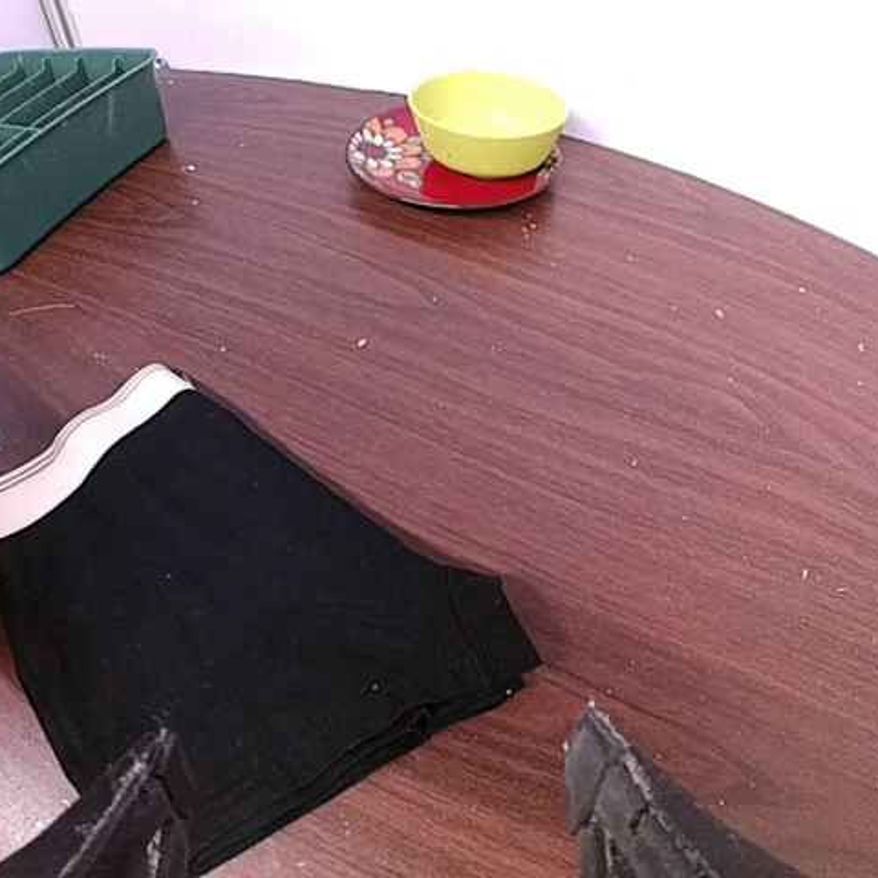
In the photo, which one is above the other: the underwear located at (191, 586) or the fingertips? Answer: the underwear located at (191, 586)
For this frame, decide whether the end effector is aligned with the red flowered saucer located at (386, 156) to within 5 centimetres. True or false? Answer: false
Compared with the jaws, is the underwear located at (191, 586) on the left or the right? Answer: left
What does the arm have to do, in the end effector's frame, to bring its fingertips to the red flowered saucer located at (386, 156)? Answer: right by 10 millimetres, up by 105 millimetres and forward by 424 millimetres
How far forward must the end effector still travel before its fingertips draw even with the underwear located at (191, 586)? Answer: 152 millimetres
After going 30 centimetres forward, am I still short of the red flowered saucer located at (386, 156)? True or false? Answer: true
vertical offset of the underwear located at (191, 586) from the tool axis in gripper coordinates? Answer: down by 80 millimetres
